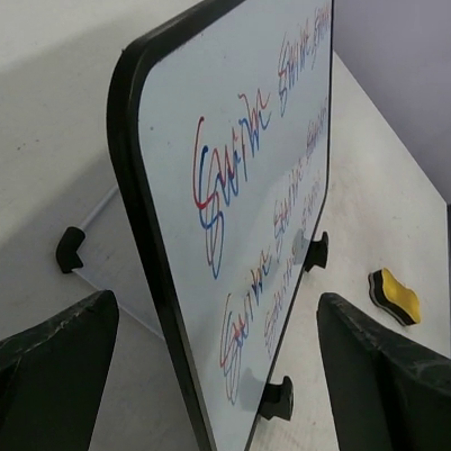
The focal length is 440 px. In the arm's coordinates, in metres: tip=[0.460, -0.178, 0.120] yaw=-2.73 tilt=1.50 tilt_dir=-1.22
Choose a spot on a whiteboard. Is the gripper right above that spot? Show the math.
Whiteboard: pixel (218, 104)
Going straight down, the gripper lands at: (209, 304)
Error right in the image ~ -0.028 m (measured in the arm's xy plane; from this camera angle, the point appears right of the landing spot)
Error up in the image ~ 0.047 m
Image right, in the arm's axes = (cos(yaw), sin(yaw)) = (cos(-2.73), sin(-2.73)) = (-0.916, -0.400)
Image up, in the arm's axes = (-sin(yaw), cos(yaw)) = (0.400, -0.916)
Move = error right * image right + error up * image up = -0.028 * (-0.916, -0.400) + 0.047 * (0.400, -0.916) = (0.044, -0.032) m
New position = tip + move = (0.460, -0.178) + (0.044, -0.032) = (0.504, -0.210) m
Length of the move = sqrt(0.044**2 + (-0.032)**2) = 0.054 m
Lined up (within 0.02 m)? 0.054 >= 0.02, so no
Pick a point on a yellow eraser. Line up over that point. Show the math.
Yellow eraser: pixel (390, 295)
Going straight down, the gripper lands at: (209, 304)
Error right in the image ~ 0.302 m
Error up in the image ~ 0.147 m
Image right, in the arm's axes = (cos(yaw), sin(yaw)) = (cos(-2.73), sin(-2.73)) = (-0.916, -0.400)
Image up, in the arm's axes = (-sin(yaw), cos(yaw)) = (0.400, -0.916)
Move = error right * image right + error up * image up = 0.302 * (-0.916, -0.400) + 0.147 * (0.400, -0.916) = (-0.218, -0.255) m
New position = tip + move = (0.460, -0.178) + (-0.218, -0.255) = (0.242, -0.433) m
Length of the move = sqrt((-0.218)**2 + (-0.255)**2) = 0.335 m
Lined up before the move (within 0.02 m)? 0.335 >= 0.02, so no
